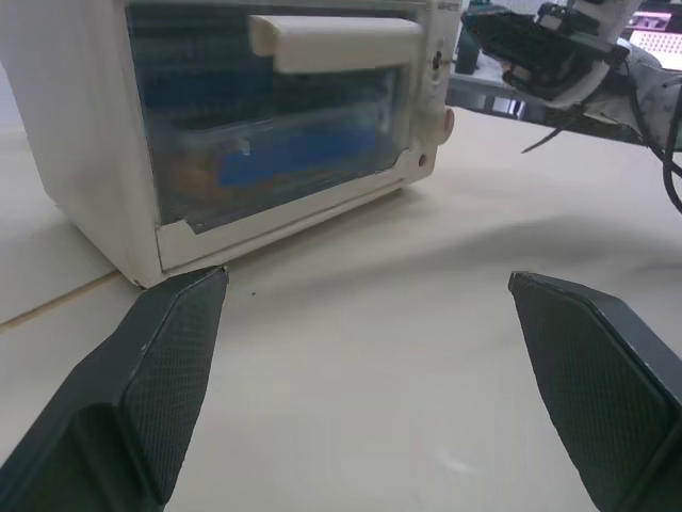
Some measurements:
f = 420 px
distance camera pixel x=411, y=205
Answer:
406 millimeters
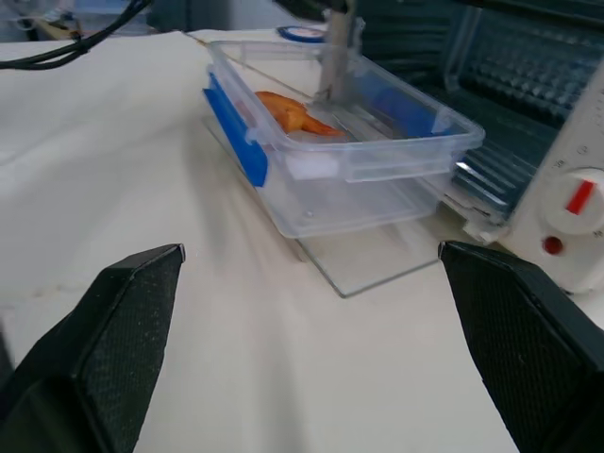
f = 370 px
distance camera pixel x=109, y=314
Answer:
64 millimeters
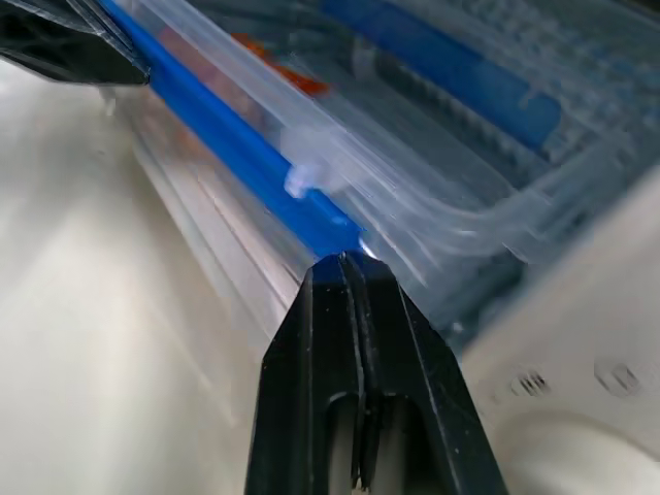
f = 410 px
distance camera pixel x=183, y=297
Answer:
176 millimeters
